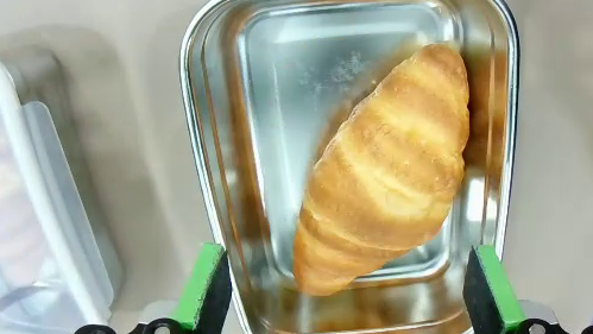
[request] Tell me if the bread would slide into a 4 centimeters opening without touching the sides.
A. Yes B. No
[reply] B
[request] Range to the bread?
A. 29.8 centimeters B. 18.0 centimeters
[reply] B
